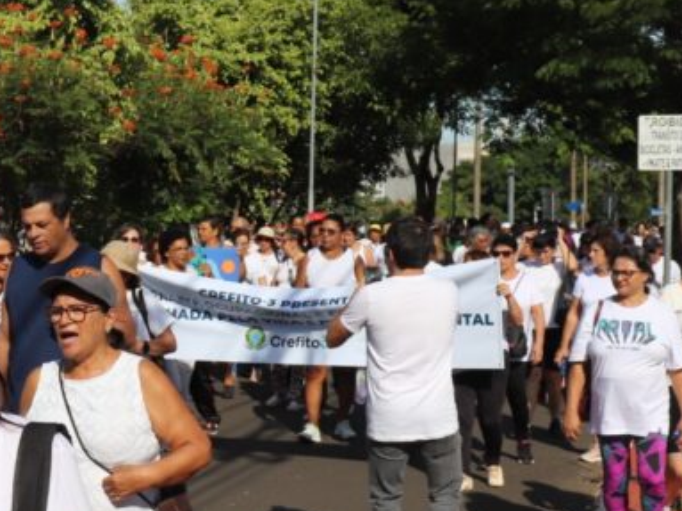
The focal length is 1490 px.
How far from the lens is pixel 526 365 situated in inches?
499

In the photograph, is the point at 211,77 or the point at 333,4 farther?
the point at 333,4

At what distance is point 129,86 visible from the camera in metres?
29.0

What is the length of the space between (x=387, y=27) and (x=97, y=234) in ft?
32.8

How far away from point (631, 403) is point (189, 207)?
22.1 meters

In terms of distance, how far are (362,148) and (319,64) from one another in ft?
20.7

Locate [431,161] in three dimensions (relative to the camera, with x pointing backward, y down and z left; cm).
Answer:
(-5042, -309, -292)

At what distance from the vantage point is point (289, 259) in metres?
18.1

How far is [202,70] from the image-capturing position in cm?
3022

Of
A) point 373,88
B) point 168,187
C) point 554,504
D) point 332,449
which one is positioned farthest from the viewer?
point 373,88

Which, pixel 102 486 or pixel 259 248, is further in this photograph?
pixel 259 248

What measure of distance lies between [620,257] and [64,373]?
14.9 ft

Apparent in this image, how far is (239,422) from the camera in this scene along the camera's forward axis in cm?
1448

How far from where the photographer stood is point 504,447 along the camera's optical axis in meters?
12.9

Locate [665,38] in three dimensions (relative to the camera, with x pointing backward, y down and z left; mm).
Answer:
(-27190, -3726, -5515)

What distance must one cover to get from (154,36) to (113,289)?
28.7 m

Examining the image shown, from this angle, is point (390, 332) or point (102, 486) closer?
point (102, 486)

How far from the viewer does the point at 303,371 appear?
55.7 ft

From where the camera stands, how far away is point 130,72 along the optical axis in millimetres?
29318

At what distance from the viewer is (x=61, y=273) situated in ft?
18.4

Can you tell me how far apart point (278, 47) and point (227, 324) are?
27162mm

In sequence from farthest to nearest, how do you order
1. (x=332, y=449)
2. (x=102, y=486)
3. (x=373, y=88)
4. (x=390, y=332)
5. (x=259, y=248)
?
(x=373, y=88) → (x=259, y=248) → (x=332, y=449) → (x=390, y=332) → (x=102, y=486)

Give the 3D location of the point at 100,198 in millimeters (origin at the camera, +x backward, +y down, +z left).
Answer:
(-30124, -1176, 4864)
